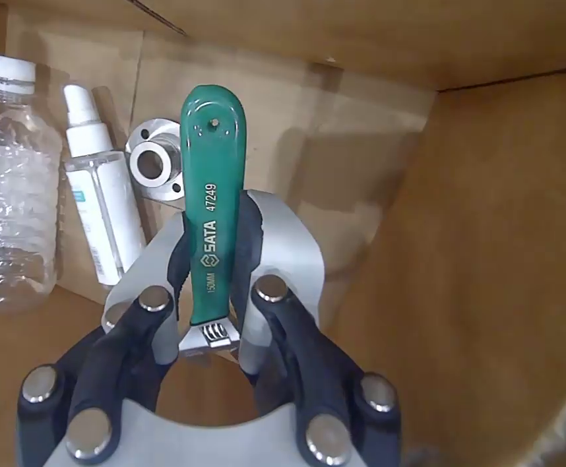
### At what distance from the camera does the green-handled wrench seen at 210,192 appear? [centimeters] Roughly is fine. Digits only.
11

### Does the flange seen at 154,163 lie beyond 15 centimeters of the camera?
Yes.

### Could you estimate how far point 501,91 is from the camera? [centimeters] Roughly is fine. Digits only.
12

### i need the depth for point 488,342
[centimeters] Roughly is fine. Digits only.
9

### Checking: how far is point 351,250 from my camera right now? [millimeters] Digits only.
214

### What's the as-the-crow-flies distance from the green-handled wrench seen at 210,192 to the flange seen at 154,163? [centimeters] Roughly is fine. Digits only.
11

